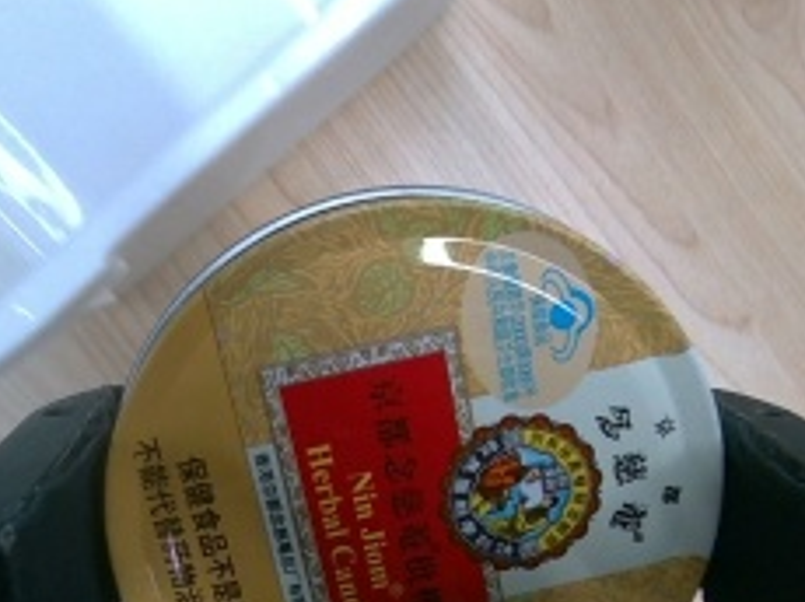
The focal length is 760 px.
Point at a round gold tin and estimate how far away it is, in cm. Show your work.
Location: (411, 474)
Endpoints: (106, 483), (719, 483)
Size in pixels = 719 - 106 = 613 px
True size ≈ 6.3 cm
Depth = focal length × true size / size in pixels = 760 × 6.3 / 613 = 7.8 cm
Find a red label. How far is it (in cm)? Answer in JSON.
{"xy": [372, 418], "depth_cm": 7.4}
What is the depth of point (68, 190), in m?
0.23
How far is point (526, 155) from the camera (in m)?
0.24
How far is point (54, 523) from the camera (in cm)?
7.1
